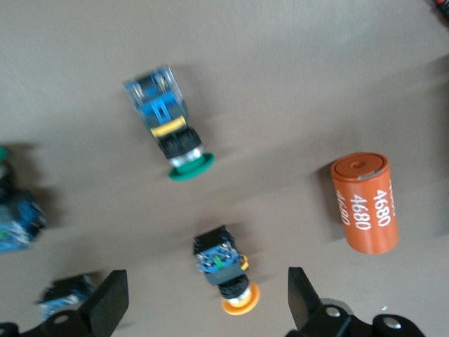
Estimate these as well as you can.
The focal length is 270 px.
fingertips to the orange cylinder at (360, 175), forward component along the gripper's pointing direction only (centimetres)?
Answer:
5.5 cm
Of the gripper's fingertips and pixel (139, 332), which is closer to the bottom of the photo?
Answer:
pixel (139, 332)
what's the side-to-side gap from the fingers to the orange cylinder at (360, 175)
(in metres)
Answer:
right by 0.116 m
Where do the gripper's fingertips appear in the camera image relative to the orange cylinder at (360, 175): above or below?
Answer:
below
